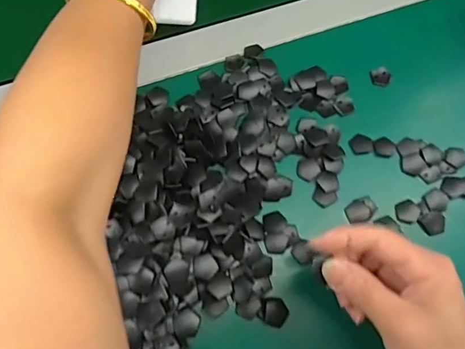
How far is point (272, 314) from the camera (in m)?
0.323
